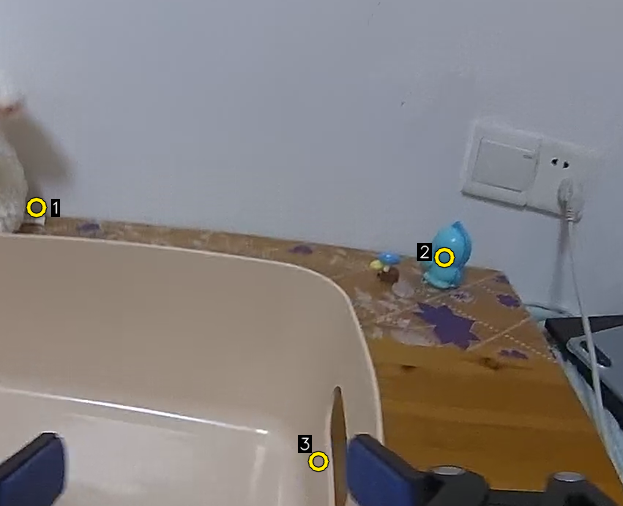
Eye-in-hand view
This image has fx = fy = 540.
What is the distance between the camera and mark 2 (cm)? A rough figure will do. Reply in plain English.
55 cm, roughly.
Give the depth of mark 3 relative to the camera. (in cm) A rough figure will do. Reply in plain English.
The camera is 26 cm from mark 3.
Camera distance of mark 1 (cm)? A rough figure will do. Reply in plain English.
59 cm, roughly.
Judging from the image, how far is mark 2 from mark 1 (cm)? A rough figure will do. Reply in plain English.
Best guess: 46 cm.
